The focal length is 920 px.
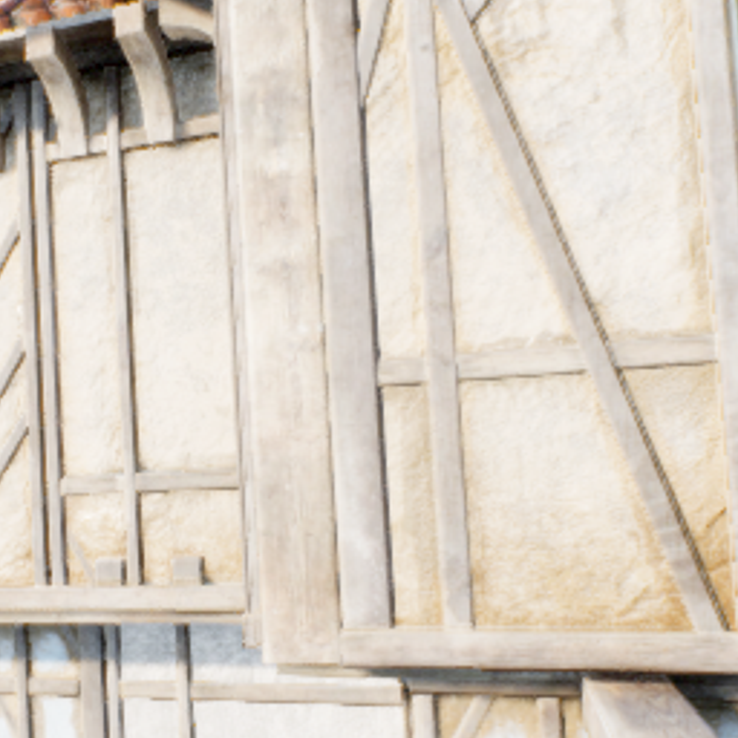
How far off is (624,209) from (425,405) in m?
0.91

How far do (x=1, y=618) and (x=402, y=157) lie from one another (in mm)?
3234

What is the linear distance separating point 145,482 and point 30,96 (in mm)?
2218

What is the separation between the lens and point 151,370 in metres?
4.67

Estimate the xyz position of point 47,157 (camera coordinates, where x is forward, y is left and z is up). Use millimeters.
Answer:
(4796, 1745, 1143)

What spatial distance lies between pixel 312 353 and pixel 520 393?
73 centimetres

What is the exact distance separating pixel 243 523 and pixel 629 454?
143 centimetres

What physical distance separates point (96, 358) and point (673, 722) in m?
3.19

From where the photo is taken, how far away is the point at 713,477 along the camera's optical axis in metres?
3.24

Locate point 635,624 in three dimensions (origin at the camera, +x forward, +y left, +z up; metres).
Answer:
(3.22, -0.83, -0.84)

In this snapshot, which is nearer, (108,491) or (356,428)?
(356,428)

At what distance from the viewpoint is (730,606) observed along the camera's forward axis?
3.20m

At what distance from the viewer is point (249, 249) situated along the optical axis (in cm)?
347

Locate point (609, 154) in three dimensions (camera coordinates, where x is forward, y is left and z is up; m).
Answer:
(3.36, -0.76, 0.71)

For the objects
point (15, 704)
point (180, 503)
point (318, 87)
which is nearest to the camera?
point (318, 87)

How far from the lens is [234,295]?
372cm

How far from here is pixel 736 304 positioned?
10.6 feet

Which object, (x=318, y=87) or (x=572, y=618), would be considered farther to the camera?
(x=318, y=87)

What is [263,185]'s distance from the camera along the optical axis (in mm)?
3481

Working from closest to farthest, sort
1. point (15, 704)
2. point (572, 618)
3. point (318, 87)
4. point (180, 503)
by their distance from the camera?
1. point (572, 618)
2. point (318, 87)
3. point (180, 503)
4. point (15, 704)

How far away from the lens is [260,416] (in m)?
3.41

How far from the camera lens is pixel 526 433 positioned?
3308 millimetres
